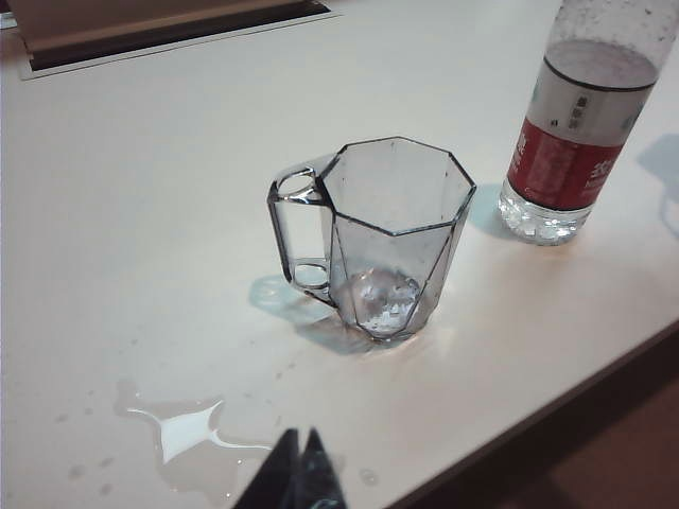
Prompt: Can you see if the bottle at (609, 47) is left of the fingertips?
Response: No

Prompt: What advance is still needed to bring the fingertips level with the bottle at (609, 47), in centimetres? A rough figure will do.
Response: Something like 22 cm.

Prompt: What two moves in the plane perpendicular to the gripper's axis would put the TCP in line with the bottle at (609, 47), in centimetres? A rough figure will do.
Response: Move the gripper 15 cm right and 5 cm up.

